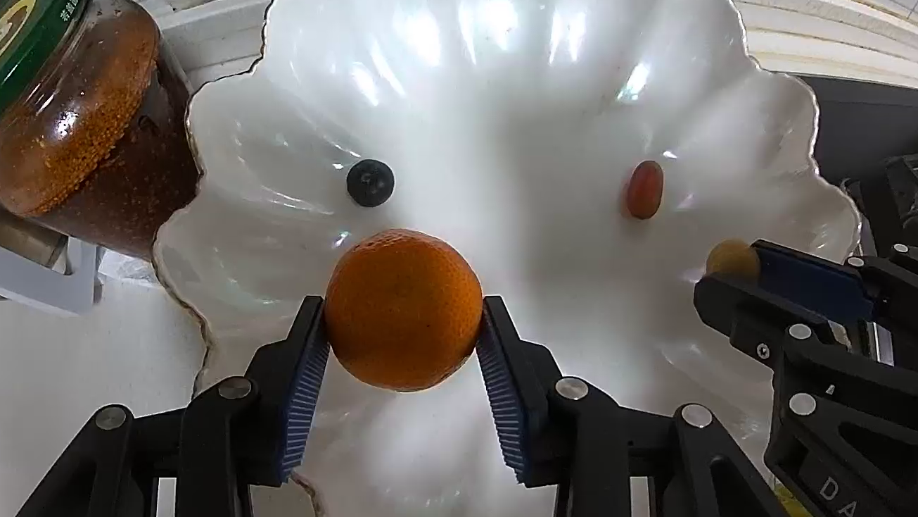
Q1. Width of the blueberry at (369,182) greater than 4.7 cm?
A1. No.

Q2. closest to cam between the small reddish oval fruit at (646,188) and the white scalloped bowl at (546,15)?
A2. small reddish oval fruit

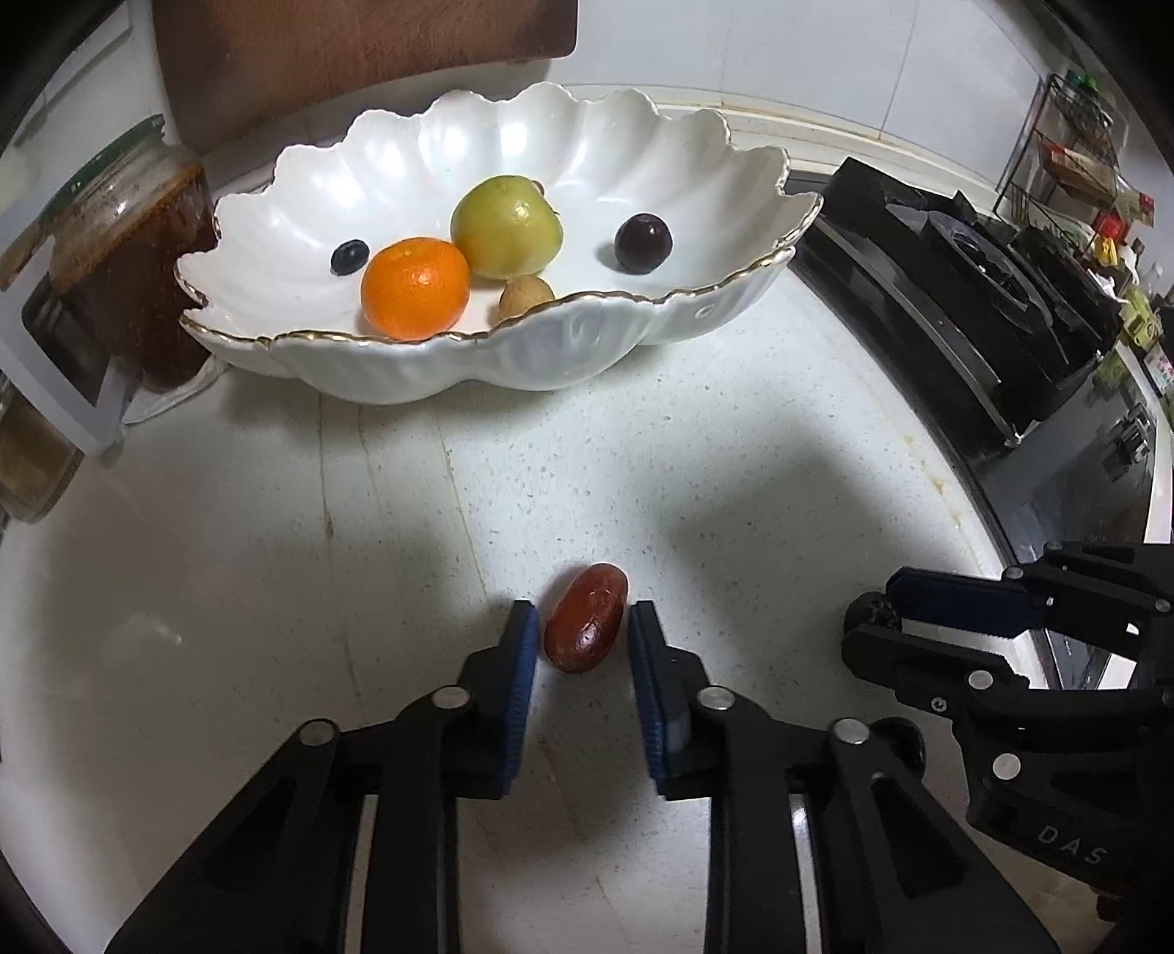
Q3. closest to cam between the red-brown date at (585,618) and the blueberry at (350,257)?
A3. red-brown date

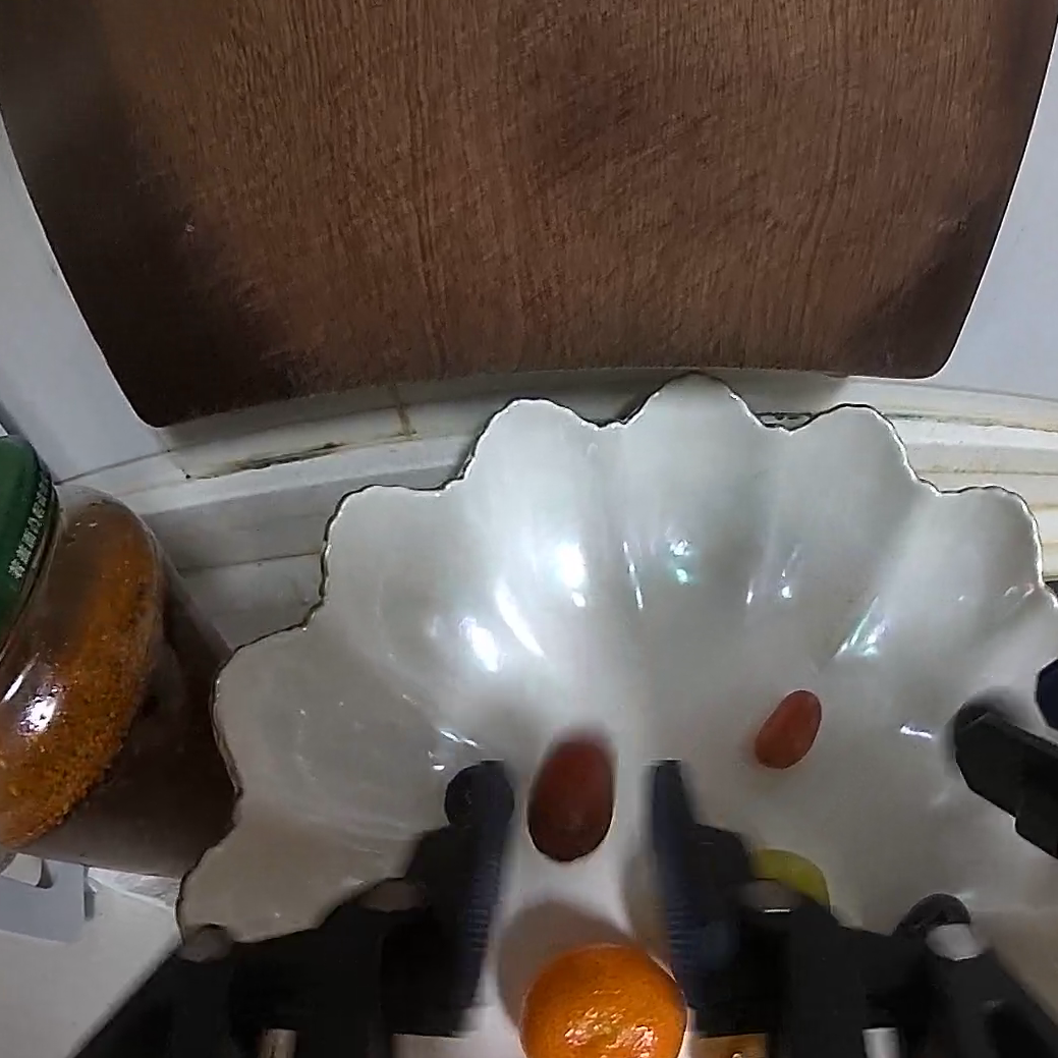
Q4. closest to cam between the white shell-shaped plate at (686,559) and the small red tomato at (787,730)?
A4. small red tomato

